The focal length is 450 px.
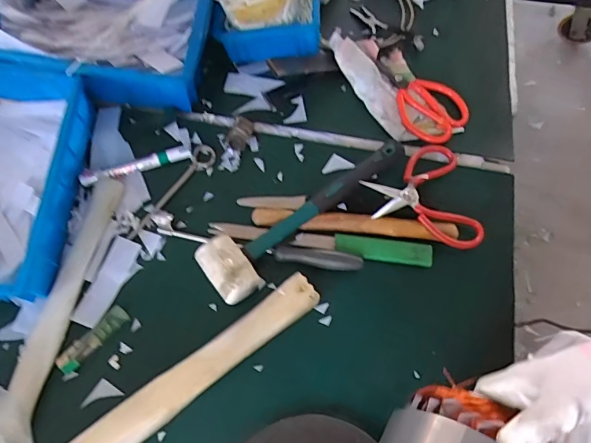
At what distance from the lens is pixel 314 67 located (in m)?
0.598

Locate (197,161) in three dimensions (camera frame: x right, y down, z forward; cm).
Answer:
(-12.8, -7.8, 58.4)

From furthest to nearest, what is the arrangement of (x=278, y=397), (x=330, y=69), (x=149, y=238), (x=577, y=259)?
(x=577, y=259), (x=330, y=69), (x=149, y=238), (x=278, y=397)

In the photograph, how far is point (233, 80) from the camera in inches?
24.72

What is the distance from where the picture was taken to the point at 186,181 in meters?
0.579

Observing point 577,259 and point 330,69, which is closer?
point 330,69

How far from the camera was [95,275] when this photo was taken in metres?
0.531

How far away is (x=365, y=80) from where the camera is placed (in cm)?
61.0

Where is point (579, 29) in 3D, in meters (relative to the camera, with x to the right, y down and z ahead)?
(0.971, -0.655, 1.524)

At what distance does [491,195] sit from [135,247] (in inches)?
17.59

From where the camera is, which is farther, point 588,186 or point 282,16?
point 588,186

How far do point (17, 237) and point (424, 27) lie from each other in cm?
61.5

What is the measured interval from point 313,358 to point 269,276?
0.107m

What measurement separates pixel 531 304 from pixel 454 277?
0.889m

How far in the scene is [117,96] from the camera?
0.586 m

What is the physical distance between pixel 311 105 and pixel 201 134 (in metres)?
0.155

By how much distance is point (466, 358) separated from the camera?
50.6 cm

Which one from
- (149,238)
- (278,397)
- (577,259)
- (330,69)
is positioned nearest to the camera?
(278,397)

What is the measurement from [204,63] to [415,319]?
45.0cm

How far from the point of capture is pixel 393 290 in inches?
20.96

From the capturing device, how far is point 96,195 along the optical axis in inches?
21.99

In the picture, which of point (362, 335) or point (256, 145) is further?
point (256, 145)

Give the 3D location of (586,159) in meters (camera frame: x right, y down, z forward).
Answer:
(0.889, -0.188, 1.362)
